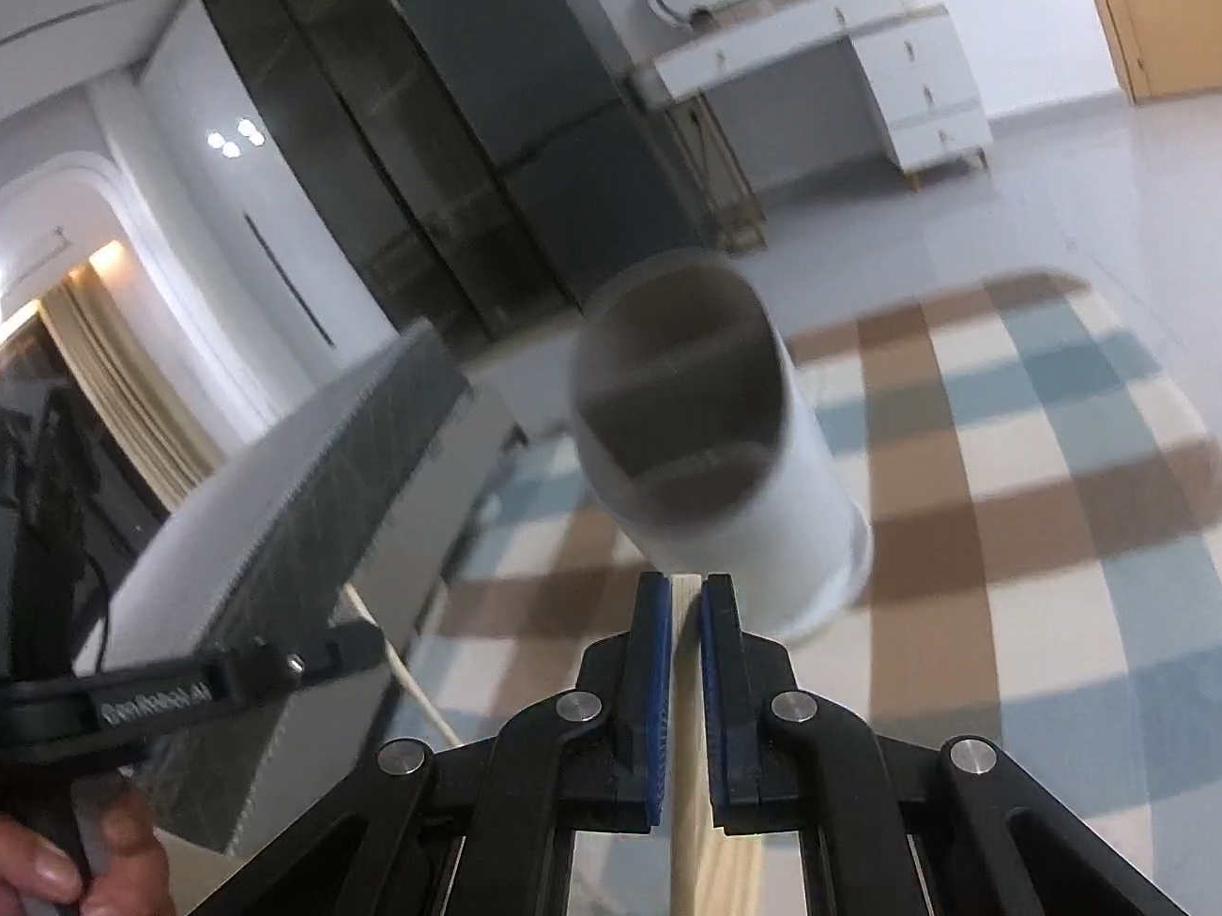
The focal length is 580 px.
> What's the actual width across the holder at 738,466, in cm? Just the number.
10.4
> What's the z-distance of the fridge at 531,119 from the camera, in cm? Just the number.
152.8
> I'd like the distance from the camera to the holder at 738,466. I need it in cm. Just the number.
24.4
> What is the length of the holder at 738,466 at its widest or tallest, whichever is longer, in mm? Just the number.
211
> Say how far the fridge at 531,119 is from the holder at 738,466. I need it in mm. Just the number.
1697
